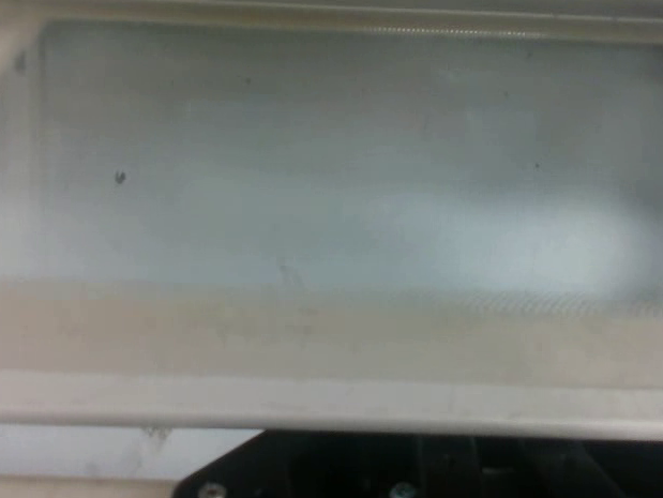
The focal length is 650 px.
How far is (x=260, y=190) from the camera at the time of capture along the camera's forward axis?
1.075ft

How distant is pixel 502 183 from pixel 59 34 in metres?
0.24

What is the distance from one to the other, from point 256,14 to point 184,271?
135mm

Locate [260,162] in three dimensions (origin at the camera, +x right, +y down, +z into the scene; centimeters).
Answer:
(-3.6, -4.5, 33.1)

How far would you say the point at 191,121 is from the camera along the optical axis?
13.24 inches

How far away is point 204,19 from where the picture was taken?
33.2 cm

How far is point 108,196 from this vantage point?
32.6cm

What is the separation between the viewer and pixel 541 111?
1.126 ft

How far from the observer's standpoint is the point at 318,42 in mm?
352

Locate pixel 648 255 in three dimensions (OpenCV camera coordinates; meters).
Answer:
(0.157, 0.003, 0.324)

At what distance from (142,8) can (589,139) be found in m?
0.24

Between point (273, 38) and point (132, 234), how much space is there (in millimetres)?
129

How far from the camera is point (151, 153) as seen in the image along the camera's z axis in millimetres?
331

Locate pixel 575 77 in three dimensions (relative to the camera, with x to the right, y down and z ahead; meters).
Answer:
(0.130, -0.091, 0.348)

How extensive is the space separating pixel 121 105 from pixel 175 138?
0.03m

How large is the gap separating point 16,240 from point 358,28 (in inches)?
8.02

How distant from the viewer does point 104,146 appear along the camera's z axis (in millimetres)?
332

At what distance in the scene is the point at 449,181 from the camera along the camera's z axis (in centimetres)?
33.1
